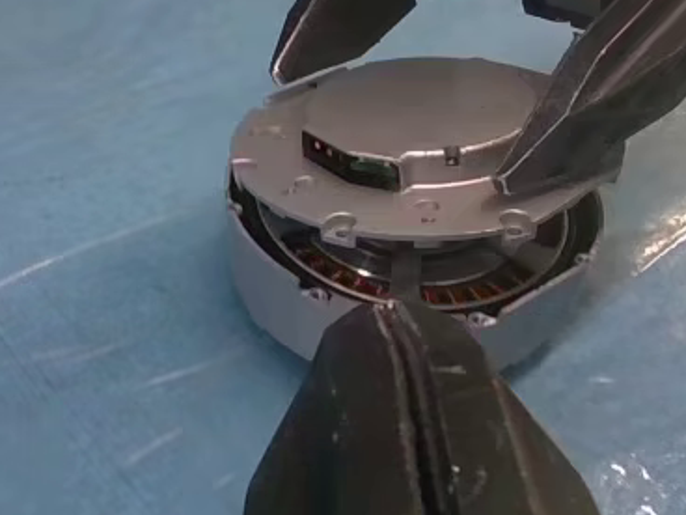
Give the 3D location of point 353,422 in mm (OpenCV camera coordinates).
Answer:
(1, 16, 71)

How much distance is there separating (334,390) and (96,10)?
0.301 m

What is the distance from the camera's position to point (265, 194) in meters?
0.162

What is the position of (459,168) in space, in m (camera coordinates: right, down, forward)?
(0.024, -0.019, 0.156)

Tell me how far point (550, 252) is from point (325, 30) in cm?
8.0

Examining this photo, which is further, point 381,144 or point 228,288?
point 228,288

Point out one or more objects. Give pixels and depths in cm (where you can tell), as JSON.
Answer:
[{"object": "housing", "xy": [349, 297]}, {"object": "tilted lid", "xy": [405, 152], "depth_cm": 15.6}]

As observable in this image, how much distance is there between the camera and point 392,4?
0.202 meters

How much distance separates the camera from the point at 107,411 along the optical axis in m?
0.168

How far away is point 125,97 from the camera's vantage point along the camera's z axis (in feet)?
0.891

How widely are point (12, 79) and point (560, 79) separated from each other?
215 millimetres

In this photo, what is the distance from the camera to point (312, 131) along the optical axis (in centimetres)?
16.9

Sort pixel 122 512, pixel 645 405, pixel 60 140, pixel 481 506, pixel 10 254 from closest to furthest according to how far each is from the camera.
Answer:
pixel 481 506, pixel 122 512, pixel 645 405, pixel 10 254, pixel 60 140

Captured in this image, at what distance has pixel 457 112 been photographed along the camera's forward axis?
16.7cm

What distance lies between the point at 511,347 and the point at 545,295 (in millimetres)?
14

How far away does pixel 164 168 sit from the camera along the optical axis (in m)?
0.240

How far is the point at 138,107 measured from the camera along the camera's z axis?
268mm
